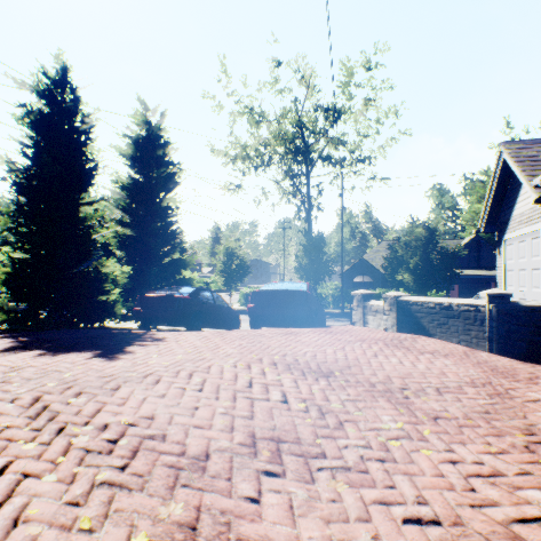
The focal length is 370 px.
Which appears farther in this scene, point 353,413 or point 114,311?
point 114,311

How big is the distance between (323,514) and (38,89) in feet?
56.5

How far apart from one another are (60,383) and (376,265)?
41.9 meters

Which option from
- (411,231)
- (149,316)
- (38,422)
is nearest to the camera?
(38,422)

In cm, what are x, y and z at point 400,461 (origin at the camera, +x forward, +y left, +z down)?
(280, -103, 150)

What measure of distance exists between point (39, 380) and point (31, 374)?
1.36 feet

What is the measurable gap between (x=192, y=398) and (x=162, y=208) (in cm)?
1686

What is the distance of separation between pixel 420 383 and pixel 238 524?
3300mm

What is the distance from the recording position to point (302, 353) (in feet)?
19.7

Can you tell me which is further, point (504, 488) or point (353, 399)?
point (353, 399)

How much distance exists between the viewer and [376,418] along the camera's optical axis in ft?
11.8

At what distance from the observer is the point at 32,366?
560cm

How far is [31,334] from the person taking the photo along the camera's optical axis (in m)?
10.4

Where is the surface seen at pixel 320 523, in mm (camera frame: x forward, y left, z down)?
(2131, -304, 1488)

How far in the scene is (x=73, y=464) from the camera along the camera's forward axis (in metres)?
2.81

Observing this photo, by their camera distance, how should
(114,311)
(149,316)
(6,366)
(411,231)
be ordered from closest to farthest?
(6,366) → (149,316) → (114,311) → (411,231)

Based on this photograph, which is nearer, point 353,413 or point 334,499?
point 334,499

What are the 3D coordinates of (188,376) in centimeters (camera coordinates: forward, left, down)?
(484, 104, 138)

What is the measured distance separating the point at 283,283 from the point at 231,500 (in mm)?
8927

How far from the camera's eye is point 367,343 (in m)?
6.79

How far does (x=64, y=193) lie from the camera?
48.9ft

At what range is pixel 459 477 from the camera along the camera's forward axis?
102 inches

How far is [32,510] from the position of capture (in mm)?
2299
